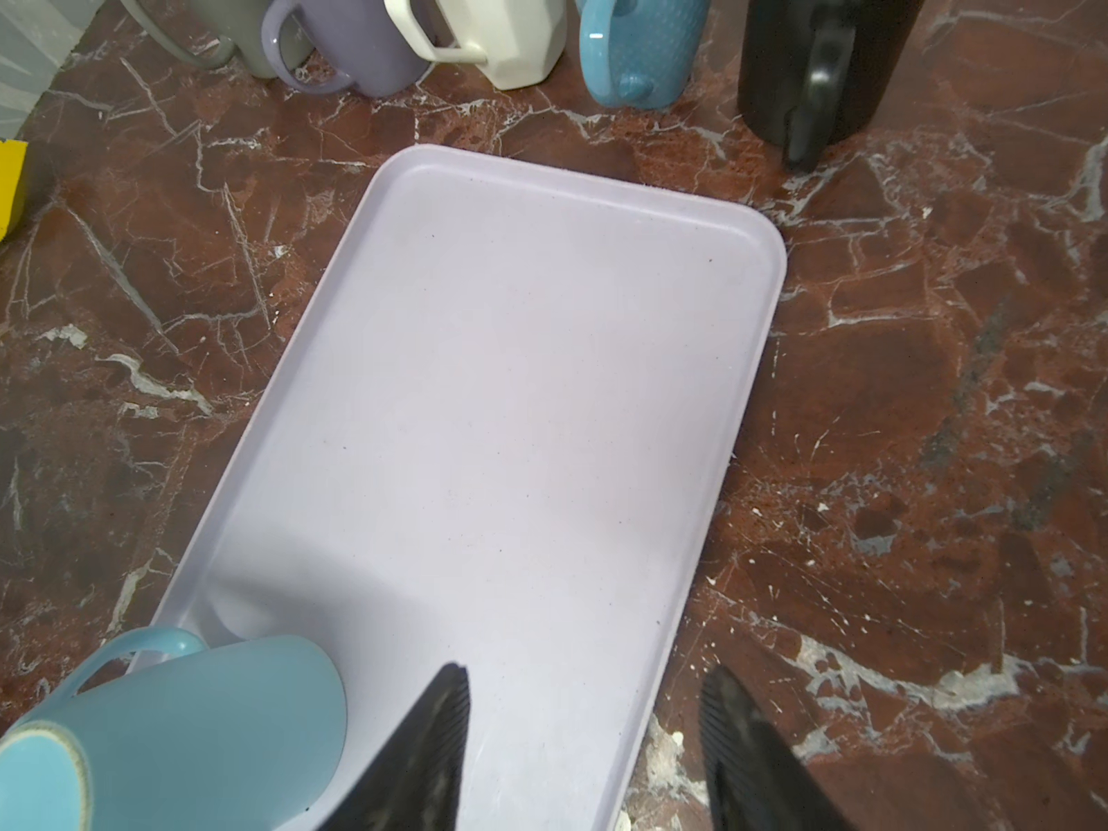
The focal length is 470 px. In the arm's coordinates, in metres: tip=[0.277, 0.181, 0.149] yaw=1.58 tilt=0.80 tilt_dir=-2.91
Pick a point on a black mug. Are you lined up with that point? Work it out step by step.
Black mug: pixel (818, 47)
Going straight down, the gripper lands at: (639, 622)
Error right in the picture: about 0.094 m
Error up in the picture: about 0.217 m
Picture right, in the arm's axes = (cos(yaw), sin(yaw)) = (cos(1.58), sin(1.58)) = (-0.009, 1.000)
Picture up, in the arm's axes = (-sin(yaw), cos(yaw)) = (-1.000, -0.009)
Move = error right * picture right + error up * picture up = 0.094 * (-0.009, 1.000) + 0.217 * (-1.000, -0.009) = (-0.218, 0.092) m
New position = tip + move = (0.277, 0.181) + (-0.218, 0.092) = (0.059, 0.273) m
Length of the move = sqrt((-0.218)^2 + 0.092^2) = 0.237 m
Lined up (within 0.02 m)? 0.237 >= 0.02, so no
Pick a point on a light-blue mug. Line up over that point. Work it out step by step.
Light-blue mug: pixel (204, 742)
Going straight down, the gripper lands at: (639, 622)
Error right in the picture: about -0.161 m
Error up in the picture: about -0.036 m
Picture right, in the arm's axes = (cos(yaw), sin(yaw)) = (cos(1.58), sin(1.58)) = (-0.009, 1.000)
Picture up, in the arm's axes = (-sin(yaw), cos(yaw)) = (-1.000, -0.009)
Move = error right * picture right + error up * picture up = -0.161 * (-0.009, 1.000) + (-0.036) * (-1.000, -0.009) = (0.037, -0.161) m
New position = tip + move = (0.277, 0.181) + (0.037, -0.161) = (0.314, 0.020) m
Length of the move = sqrt(0.037^2 + (-0.161)^2) = 0.165 m
Lined up before the move (within 0.02 m)? 0.165 >= 0.02, so no
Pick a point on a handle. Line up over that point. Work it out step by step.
Handle: pixel (467, 53)
Going straight down, the gripper lands at: (639, 622)
Error right in the picture: about -0.084 m
Error up in the picture: about 0.307 m
Picture right, in the arm's axes = (cos(yaw), sin(yaw)) = (cos(1.58), sin(1.58)) = (-0.009, 1.000)
Picture up, in the arm's axes = (-sin(yaw), cos(yaw)) = (-1.000, -0.009)
Move = error right * picture right + error up * picture up = -0.084 * (-0.009, 1.000) + 0.307 * (-1.000, -0.009) = (-0.306, -0.087) m
New position = tip + move = (0.277, 0.181) + (-0.306, -0.087) = (-0.029, 0.094) m
Length of the move = sqrt((-0.306)^2 + (-0.087)^2) = 0.318 m
Lined up before the move (within 0.02 m)? 0.318 >= 0.02, so no
